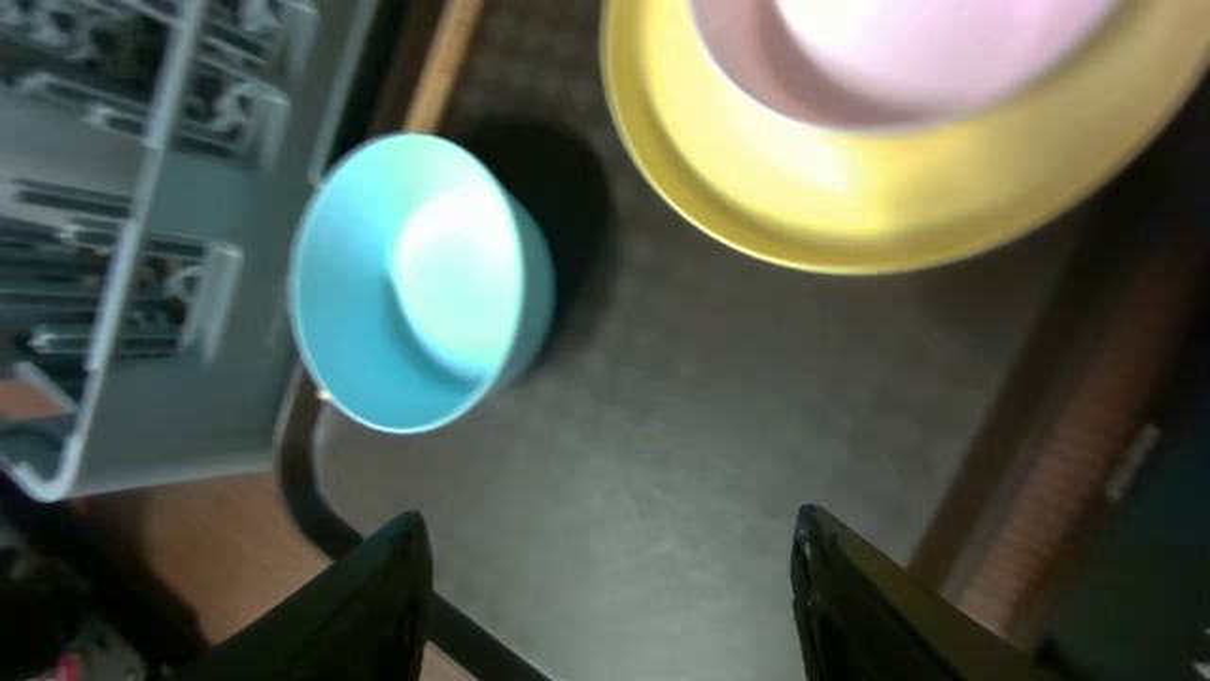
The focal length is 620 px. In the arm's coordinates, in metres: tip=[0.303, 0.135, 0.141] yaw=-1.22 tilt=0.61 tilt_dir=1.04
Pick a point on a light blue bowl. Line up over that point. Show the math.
Light blue bowl: at (422, 277)
Spot straight below the gripper: (761, 440)
Gap right in the picture ≈ -0.160 m
Gap up in the picture ≈ 0.070 m
Picture right, in the arm's axes = (cos(yaw), sin(yaw)) = (cos(-1.22), sin(-1.22)) = (0.344, -0.939)
Picture up, in the arm's axes = (-sin(yaw), cos(yaw)) = (0.939, 0.344)
Move = gap right · picture right + gap up · picture up = -0.160 · (0.344, -0.939) + 0.070 · (0.939, 0.344) = (0.011, 0.174) m
New position = tip + move = (0.303, 0.135) + (0.011, 0.174) = (0.314, 0.309) m
Distance to move = √(0.011² + 0.174²) = 0.174 m
Lined up to begin with (within 0.02 m)? 0.174 ≥ 0.02, so no
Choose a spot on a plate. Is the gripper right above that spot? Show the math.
Plate: at (834, 201)
Spot straight below the gripper: (761, 440)
Gap right in the picture ≈ 0.027 m
Gap up in the picture ≈ 0.088 m
Picture right, in the arm's axes = (cos(yaw), sin(yaw)) = (cos(-1.22), sin(-1.22)) = (0.344, -0.939)
Picture up, in the arm's axes = (-sin(yaw), cos(yaw)) = (0.939, 0.344)
Move = gap right · picture right + gap up · picture up = 0.027 · (0.344, -0.939) + 0.088 · (0.939, 0.344) = (0.092, 0.005) m
New position = tip + move = (0.303, 0.135) + (0.092, 0.005) = (0.395, 0.140) m
Distance to move = √(0.092² + 0.005²) = 0.092 m
Lined up (within 0.02 m)? 0.092 ≥ 0.02, so no
